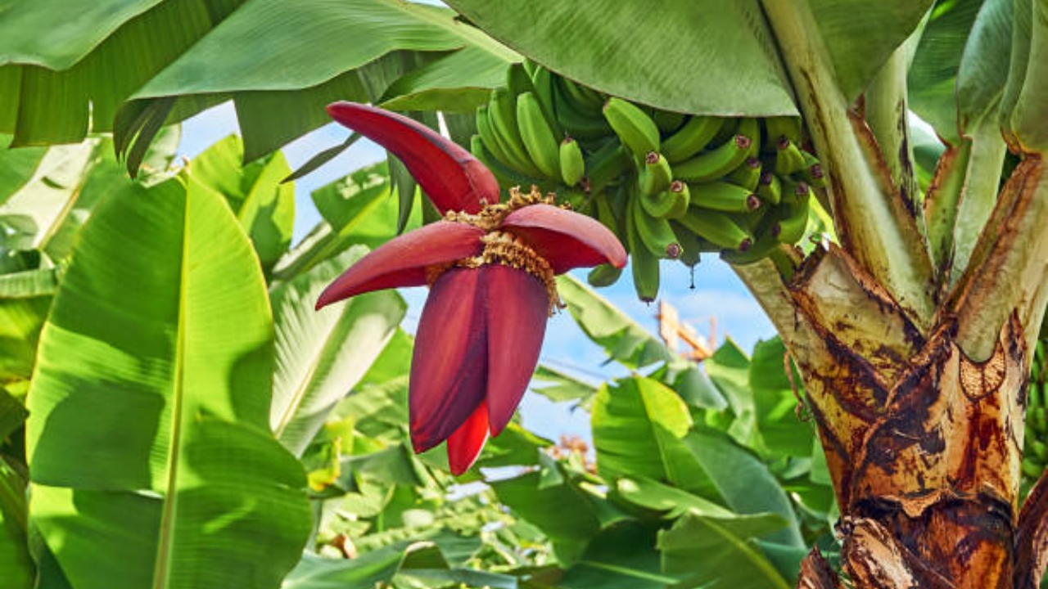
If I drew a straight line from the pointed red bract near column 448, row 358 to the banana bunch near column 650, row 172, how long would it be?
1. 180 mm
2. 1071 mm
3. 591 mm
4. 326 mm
3.

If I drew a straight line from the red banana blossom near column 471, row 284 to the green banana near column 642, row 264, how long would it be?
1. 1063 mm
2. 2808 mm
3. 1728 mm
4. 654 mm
4.

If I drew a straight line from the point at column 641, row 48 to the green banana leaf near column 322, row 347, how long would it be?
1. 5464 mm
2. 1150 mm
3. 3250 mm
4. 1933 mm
4.

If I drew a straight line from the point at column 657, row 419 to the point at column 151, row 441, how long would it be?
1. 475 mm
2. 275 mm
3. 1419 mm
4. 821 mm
3.

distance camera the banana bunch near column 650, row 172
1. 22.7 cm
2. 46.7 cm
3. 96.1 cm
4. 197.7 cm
4.

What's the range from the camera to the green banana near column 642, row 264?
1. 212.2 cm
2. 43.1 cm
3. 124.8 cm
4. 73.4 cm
1.

